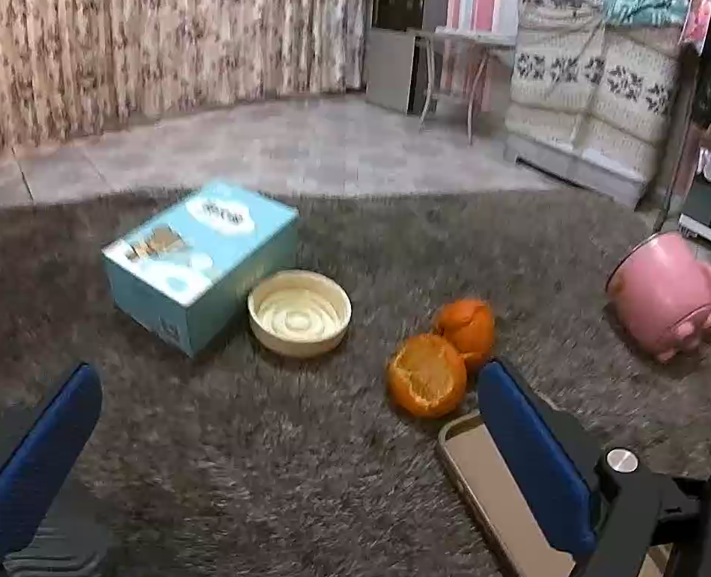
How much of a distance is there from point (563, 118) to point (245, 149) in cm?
144.8

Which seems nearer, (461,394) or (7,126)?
(461,394)

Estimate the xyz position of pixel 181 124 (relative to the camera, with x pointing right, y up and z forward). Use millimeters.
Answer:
(-887, 842, 2156)

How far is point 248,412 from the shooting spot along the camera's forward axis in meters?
0.228

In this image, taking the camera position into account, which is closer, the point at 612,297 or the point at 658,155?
the point at 612,297

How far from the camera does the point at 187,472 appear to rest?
19.4cm

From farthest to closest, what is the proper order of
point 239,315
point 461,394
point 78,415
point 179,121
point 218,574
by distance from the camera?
point 179,121 → point 239,315 → point 461,394 → point 218,574 → point 78,415

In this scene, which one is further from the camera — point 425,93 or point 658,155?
point 425,93

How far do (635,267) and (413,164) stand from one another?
1.746 m

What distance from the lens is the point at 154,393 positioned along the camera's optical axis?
22.6 centimetres

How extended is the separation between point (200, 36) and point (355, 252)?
2.284 metres

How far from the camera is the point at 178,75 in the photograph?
2112 mm

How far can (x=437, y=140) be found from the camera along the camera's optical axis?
2279 mm

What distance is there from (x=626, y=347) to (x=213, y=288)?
0.281 metres

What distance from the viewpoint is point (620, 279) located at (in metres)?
0.296

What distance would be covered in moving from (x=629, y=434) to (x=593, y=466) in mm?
206

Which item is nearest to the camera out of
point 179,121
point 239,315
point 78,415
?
point 78,415

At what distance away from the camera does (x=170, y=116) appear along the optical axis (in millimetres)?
2214

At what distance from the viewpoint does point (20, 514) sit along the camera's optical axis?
5.8 cm

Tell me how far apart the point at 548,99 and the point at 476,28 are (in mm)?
897

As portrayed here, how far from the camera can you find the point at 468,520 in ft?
0.629

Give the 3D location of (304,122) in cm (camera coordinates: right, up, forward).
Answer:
(-25.4, 87.2, 231.2)

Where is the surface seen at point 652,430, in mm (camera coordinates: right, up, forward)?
(185, -91, 232)
